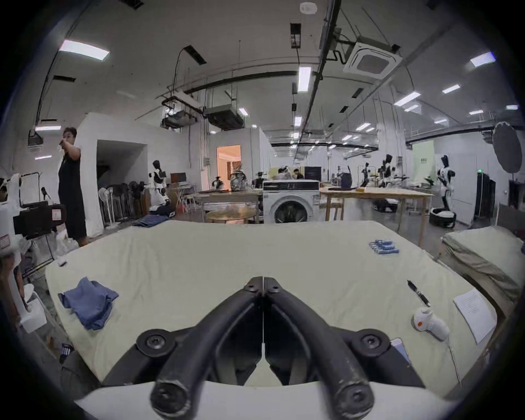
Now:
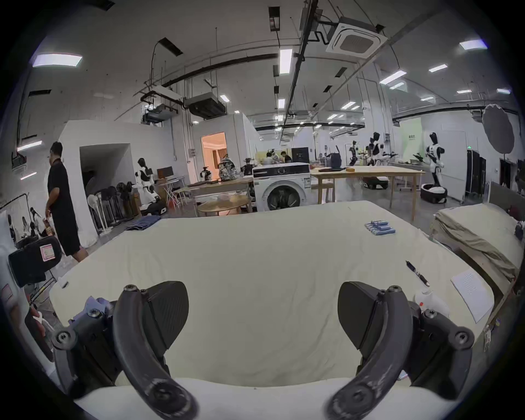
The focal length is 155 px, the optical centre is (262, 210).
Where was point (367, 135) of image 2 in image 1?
[380, 157]
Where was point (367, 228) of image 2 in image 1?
[371, 246]
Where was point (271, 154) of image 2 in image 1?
[284, 170]
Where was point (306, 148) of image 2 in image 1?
[319, 168]
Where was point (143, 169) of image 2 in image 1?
[157, 171]
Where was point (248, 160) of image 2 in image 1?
[260, 174]
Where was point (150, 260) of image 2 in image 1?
[151, 256]
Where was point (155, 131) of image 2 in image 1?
[173, 136]
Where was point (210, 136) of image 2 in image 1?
[226, 147]
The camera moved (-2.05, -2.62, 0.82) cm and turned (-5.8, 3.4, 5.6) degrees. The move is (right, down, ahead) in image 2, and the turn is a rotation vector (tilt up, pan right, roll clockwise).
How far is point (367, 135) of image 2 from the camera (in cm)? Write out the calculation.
Same point in image 1: (380, 157)
Lens distortion: too large to triangulate
Estimated depth ~ 536.6 cm
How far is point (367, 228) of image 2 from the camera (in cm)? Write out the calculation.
Same point in image 1: (371, 246)
Lens distortion: too large to triangulate
Estimated depth ~ 67.4 cm
